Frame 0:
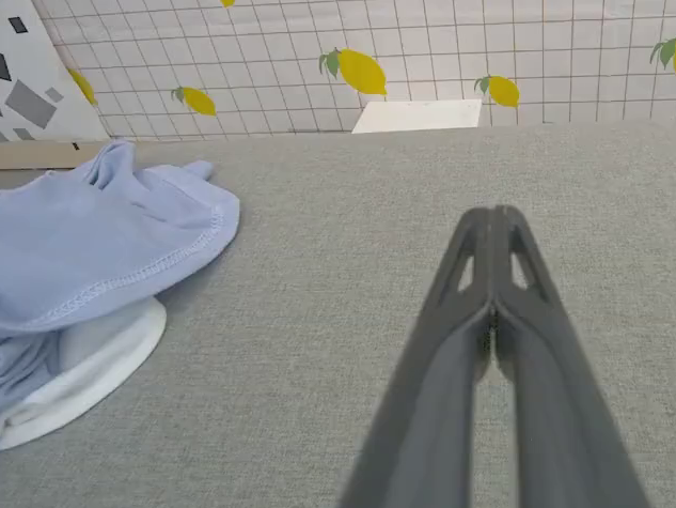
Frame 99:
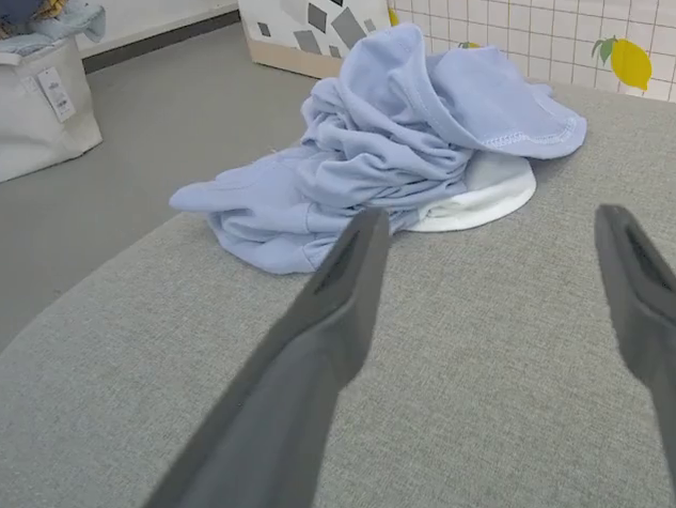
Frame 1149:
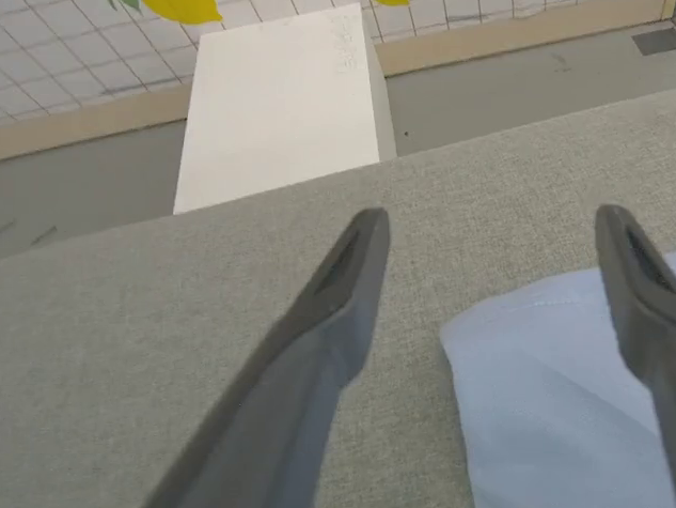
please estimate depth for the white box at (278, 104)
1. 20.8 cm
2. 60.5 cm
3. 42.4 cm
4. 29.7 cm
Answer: 2
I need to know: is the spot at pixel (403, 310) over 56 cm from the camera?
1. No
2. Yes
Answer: 1
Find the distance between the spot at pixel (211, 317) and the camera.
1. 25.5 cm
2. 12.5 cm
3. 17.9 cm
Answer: 1
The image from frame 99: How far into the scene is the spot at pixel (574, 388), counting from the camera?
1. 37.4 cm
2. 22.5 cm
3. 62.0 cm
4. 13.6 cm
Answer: 2
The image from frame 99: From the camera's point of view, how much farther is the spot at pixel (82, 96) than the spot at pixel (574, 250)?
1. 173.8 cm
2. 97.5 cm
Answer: 2
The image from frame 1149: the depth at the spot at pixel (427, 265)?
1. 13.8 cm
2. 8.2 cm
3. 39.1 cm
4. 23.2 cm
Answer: 4
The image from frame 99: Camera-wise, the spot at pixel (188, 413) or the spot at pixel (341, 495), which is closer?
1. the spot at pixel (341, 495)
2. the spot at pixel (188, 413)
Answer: 1
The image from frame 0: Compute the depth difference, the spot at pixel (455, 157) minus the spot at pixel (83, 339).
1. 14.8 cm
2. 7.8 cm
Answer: 2
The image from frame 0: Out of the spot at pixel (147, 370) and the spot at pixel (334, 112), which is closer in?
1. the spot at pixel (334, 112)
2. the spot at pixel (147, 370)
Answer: 2
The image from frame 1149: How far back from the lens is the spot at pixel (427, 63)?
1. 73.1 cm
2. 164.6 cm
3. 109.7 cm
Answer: 1
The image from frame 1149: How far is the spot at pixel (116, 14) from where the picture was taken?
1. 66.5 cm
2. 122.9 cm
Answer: 1
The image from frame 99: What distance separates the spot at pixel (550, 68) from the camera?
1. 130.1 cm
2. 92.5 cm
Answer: 2
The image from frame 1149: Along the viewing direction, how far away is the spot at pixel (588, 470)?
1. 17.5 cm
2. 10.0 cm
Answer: 1
